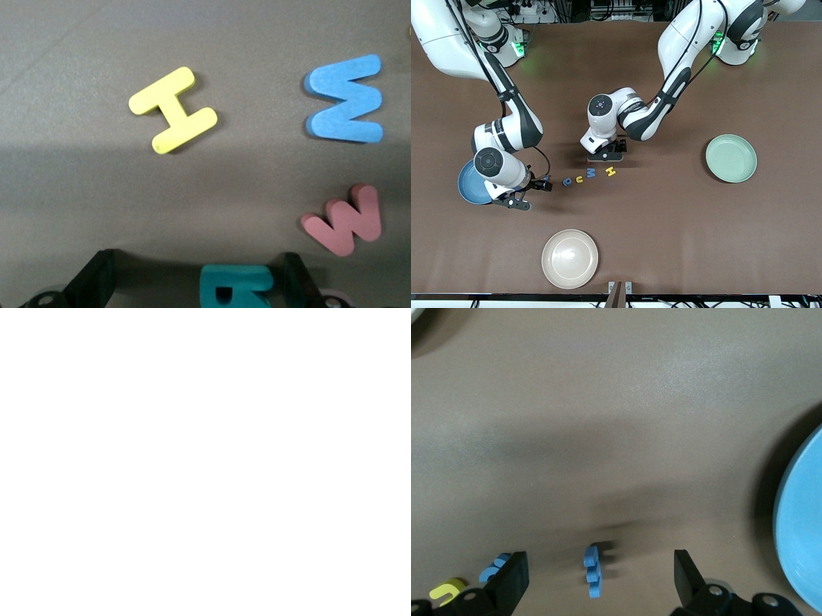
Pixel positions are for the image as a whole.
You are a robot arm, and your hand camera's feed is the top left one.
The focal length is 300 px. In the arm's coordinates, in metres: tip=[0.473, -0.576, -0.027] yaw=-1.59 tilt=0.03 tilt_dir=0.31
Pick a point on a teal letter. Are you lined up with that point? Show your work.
Teal letter: pixel (235, 292)
Going straight down, the gripper lands at: (199, 268)
Error right in the picture: about 0.019 m
Error up in the picture: about 0.001 m
Picture right, in the arm's axes = (cos(yaw), sin(yaw)) = (cos(-1.59), sin(-1.59)) = (-0.019, -1.000)
Picture up, in the arm's axes = (-sin(yaw), cos(yaw)) = (1.000, -0.019)
Move = error right * picture right + error up * picture up = 0.019 * (-0.019, -1.000) + 0.001 * (1.000, -0.019) = (0.001, -0.019) m
Goal = tip + move = (0.473, -0.576) + (0.001, -0.019) = (0.474, -0.595) m
Length of the move = sqrt(0.001^2 + (-0.019)^2) = 0.019 m
Lined up (within 0.02 m)? 0.019 < 0.02, so yes
